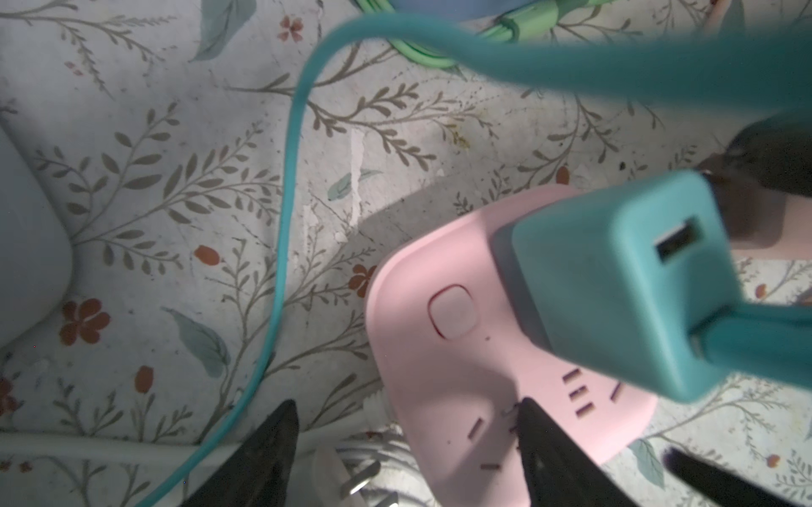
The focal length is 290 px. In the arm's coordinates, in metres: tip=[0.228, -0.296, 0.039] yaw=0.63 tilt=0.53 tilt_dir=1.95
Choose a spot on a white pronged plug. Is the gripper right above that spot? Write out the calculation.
White pronged plug: at (352, 478)
Going straight down, the gripper lands at: (403, 418)
Error right in the picture ≈ -0.018 m
Error up in the picture ≈ -0.033 m
Picture right, in the arm's axes = (cos(yaw), sin(yaw)) = (cos(0.63), sin(0.63)) = (0.808, 0.589)
Picture up, in the arm's axes = (-sin(yaw), cos(yaw)) = (-0.589, 0.808)
Move = error right * picture right + error up * picture up = -0.018 * (0.808, 0.589) + (-0.033) * (-0.589, 0.808) = (0.005, -0.037) m
Goal = tip + move = (0.228, -0.296) + (0.005, -0.037) = (0.233, -0.333) m
Length of the move = sqrt(0.005^2 + (-0.037)^2) = 0.037 m
Lined up (within 0.02 m)? 0.037 >= 0.02, so no
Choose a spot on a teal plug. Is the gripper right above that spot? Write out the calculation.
Teal plug: at (616, 282)
Going straight down, the gripper lands at: (403, 418)
Error right in the picture ≈ 0.035 m
Error up in the picture ≈ 0.043 m
Picture right, in the arm's axes = (cos(yaw), sin(yaw)) = (cos(0.63), sin(0.63)) = (0.808, 0.589)
Picture up, in the arm's axes = (-sin(yaw), cos(yaw)) = (-0.589, 0.808)
Move = error right * picture right + error up * picture up = 0.035 * (0.808, 0.589) + 0.043 * (-0.589, 0.808) = (0.003, 0.055) m
Goal = tip + move = (0.228, -0.296) + (0.003, 0.055) = (0.231, -0.241) m
Length of the move = sqrt(0.003^2 + 0.055^2) = 0.055 m
Lined up (within 0.02 m)? 0.055 >= 0.02, so no
